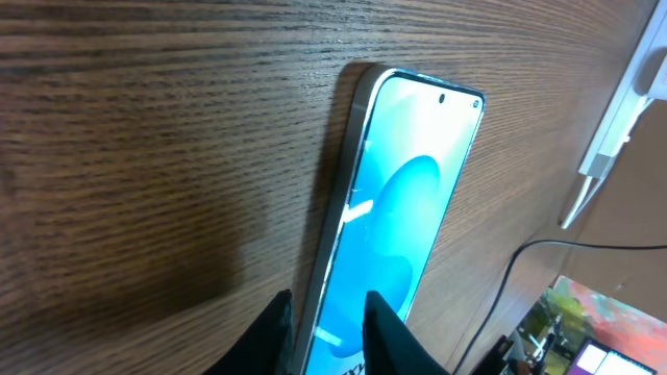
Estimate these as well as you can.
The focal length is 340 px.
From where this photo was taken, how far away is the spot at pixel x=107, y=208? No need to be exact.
0.07 meters
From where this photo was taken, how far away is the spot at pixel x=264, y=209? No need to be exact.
0.09 meters
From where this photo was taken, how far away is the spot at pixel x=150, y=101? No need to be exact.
0.06 meters
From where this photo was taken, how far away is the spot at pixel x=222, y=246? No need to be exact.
0.09 meters
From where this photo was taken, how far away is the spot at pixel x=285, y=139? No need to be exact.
0.09 meters
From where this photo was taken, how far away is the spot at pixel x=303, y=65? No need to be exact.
0.08 meters
